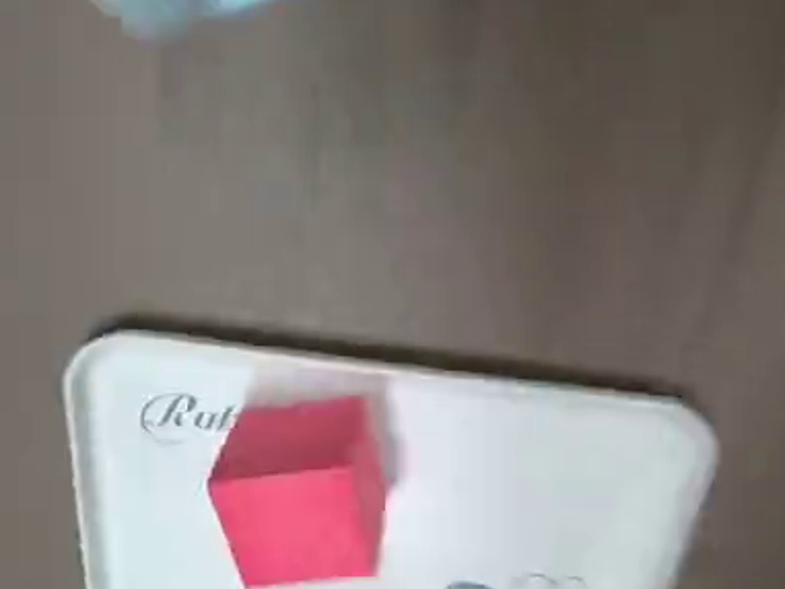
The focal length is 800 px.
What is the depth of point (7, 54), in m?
0.316
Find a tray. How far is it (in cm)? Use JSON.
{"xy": [549, 503], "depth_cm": 42.5}
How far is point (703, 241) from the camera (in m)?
0.360
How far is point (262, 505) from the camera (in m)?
0.349
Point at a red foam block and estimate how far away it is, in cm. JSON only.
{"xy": [297, 491], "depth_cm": 34.6}
